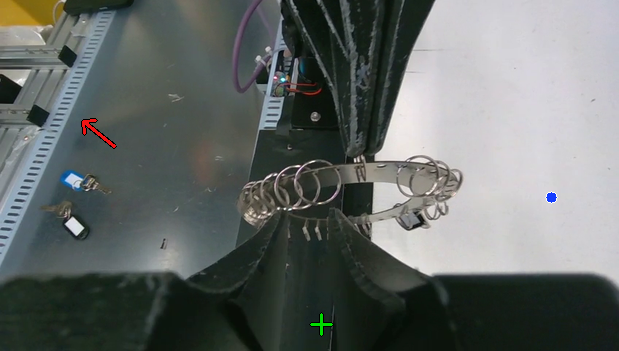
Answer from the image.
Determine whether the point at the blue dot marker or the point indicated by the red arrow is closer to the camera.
The point at the blue dot marker.
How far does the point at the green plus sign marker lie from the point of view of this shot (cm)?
34.8 cm.
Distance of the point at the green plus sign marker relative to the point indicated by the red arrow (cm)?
48.6 cm.
